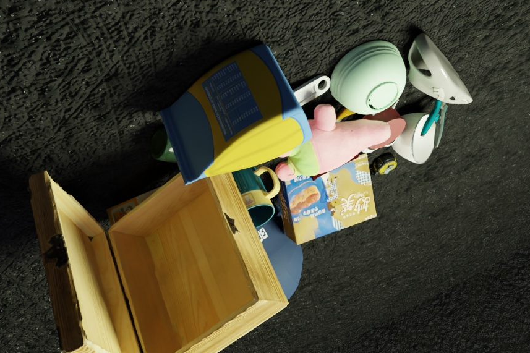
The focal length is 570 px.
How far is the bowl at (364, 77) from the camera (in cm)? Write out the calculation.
Opposite edges: (330, 78), (407, 78)
Physical size ≈ 14.2 cm
Size in pixels = 407 - 330 = 77 px
Distance = focal length * physical size / size in pixels = 570 * 14.2 / 77 = 105.1 cm
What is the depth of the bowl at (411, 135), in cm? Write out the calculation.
Opposite edges: (426, 113), (408, 160)
Physical size ≈ 11.3 cm
Size in pixels = sqrt((426 - 408)^2 + (160 - 113)^2) = 50 px
Distance = focal length * physical size / size in pixels = 570 * 11.3 / 50 = 128.8 cm
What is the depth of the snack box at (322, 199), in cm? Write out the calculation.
Opposite edges: (282, 217), (372, 185)
Physical size ≈ 21.3 cm
Size in pixels = sqrt((372 - 282)^2 + (217 - 185)^2) = 96 px
Distance = focal length * physical size / size in pixels = 570 * 21.3 / 96 = 126.5 cm
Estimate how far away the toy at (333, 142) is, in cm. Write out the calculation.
Opposite edges: (279, 178), (389, 123)
Physical size ≈ 23.4 cm
Size in pixels = sqrt((389 - 279)^2 + (178 - 123)^2) = 123 px
Distance = focal length * physical size / size in pixels = 570 * 23.4 / 123 = 108.4 cm
